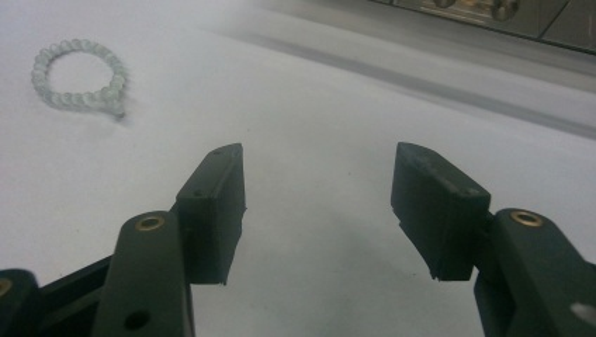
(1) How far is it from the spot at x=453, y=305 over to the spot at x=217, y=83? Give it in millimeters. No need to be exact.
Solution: 152 millimetres
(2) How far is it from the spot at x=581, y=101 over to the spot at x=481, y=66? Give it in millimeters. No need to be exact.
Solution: 55 millimetres
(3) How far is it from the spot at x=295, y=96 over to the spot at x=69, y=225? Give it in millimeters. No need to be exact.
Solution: 119 millimetres
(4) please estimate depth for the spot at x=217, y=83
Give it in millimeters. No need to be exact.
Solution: 170 millimetres
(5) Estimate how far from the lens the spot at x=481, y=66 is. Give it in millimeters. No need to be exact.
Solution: 185 millimetres
